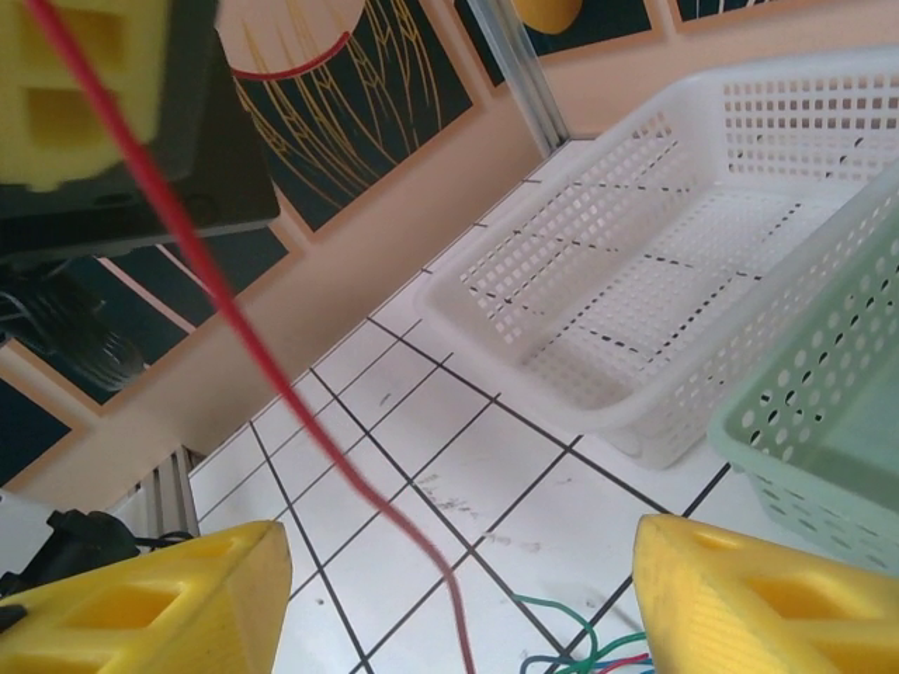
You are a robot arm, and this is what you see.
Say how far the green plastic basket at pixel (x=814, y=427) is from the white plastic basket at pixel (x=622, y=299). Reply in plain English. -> I'd say 21.1 cm.
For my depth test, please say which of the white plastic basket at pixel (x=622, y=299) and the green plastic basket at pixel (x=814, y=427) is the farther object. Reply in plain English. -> the white plastic basket
